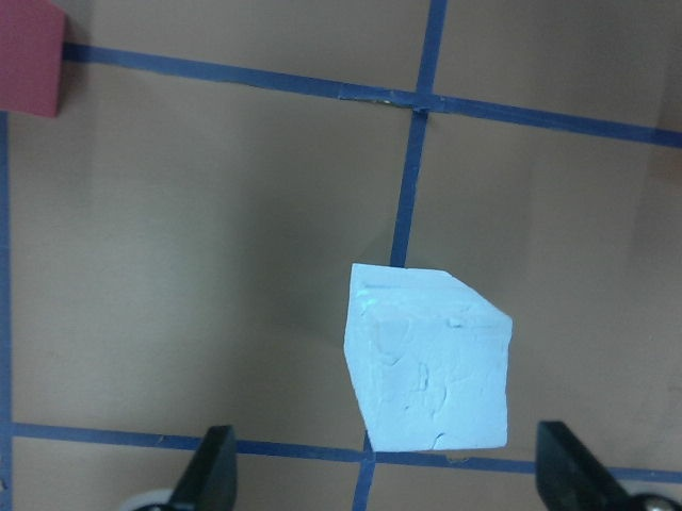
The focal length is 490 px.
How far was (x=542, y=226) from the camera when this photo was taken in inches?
13.24

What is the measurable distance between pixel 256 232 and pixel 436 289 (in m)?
0.125

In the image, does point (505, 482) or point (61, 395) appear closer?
point (61, 395)

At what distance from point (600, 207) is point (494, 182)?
76 millimetres

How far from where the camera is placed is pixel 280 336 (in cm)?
34.2

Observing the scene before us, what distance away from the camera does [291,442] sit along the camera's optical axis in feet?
1.172

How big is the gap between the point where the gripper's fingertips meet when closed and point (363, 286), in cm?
12.9

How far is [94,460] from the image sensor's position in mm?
352

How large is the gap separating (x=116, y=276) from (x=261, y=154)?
126 mm

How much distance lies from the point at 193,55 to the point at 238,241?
11.8 centimetres

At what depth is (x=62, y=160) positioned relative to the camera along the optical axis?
0.311 m

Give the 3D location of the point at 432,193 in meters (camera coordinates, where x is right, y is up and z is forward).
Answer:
(0.058, 0.041, 0.328)

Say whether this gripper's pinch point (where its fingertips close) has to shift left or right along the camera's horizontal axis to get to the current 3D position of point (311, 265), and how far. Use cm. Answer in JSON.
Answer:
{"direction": "left", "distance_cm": 3.5}

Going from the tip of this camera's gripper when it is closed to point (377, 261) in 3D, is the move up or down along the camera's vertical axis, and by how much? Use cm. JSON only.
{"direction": "up", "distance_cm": 5.4}

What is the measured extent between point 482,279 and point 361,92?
0.491 feet

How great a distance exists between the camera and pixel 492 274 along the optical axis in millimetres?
341

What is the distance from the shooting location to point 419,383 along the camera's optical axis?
22.8 cm

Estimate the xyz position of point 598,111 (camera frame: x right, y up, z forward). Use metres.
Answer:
(0.166, 0.094, 0.323)

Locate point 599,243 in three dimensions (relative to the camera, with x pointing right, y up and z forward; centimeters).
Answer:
(17.5, 0.8, 34.1)

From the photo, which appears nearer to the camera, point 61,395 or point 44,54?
point 44,54

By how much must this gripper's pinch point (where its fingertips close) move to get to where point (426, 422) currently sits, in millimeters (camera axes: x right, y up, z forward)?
(26, -20, 69)

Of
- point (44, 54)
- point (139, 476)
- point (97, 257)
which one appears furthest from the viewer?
point (139, 476)

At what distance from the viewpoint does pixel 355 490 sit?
36.7 centimetres

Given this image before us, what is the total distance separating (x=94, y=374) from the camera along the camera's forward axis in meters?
0.339

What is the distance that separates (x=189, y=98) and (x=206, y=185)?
2.16 inches

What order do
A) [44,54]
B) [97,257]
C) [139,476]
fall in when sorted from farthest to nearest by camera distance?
[139,476], [97,257], [44,54]

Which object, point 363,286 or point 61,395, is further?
point 61,395
